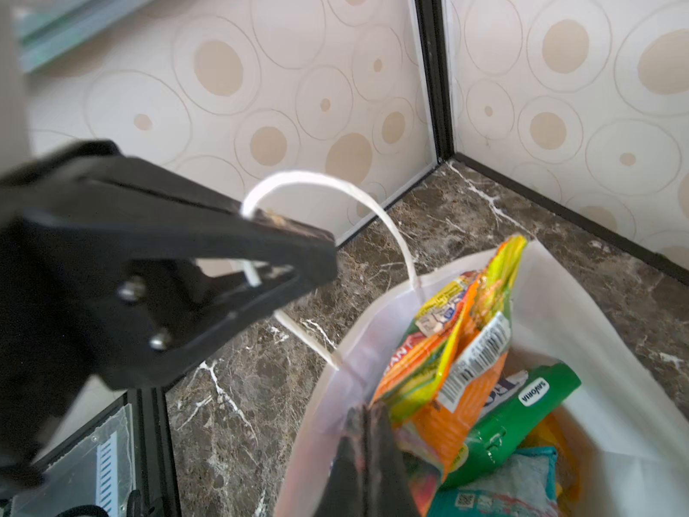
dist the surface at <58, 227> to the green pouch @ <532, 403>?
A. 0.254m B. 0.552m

A.

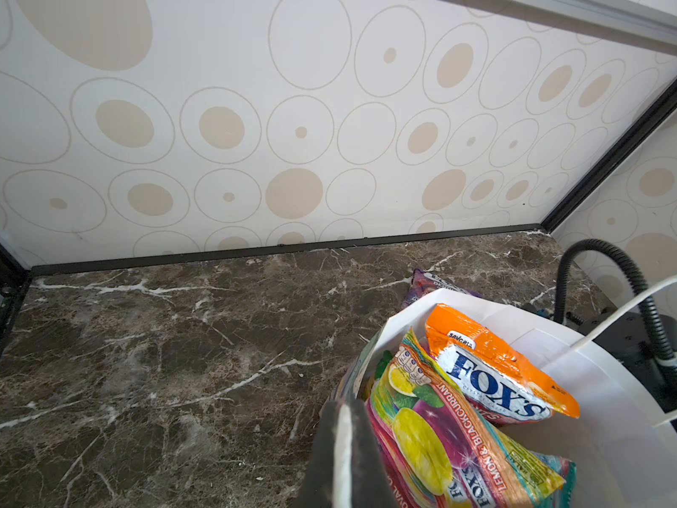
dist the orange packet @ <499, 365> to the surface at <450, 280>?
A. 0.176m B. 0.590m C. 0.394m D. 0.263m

C.

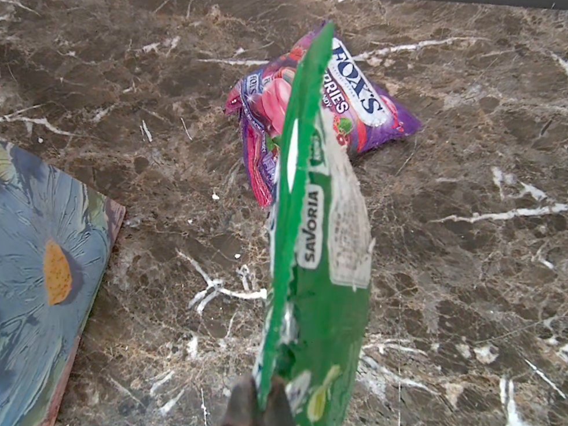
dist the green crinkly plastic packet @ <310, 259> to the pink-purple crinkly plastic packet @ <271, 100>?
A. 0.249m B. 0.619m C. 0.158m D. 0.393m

A.

